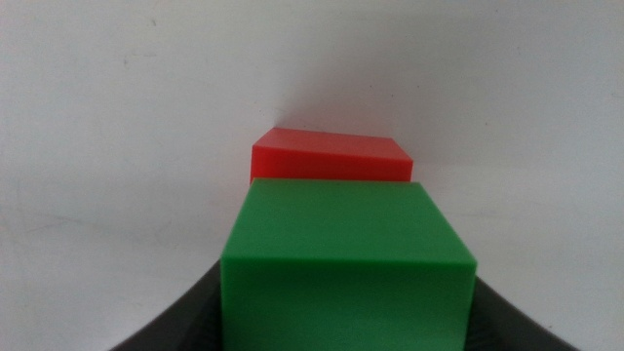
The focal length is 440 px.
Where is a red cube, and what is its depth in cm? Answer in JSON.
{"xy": [331, 158], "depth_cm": 15.6}
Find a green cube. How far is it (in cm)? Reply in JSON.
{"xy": [346, 263], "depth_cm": 9.5}
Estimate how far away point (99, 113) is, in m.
0.18
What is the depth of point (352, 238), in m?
0.11
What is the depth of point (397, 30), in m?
0.17
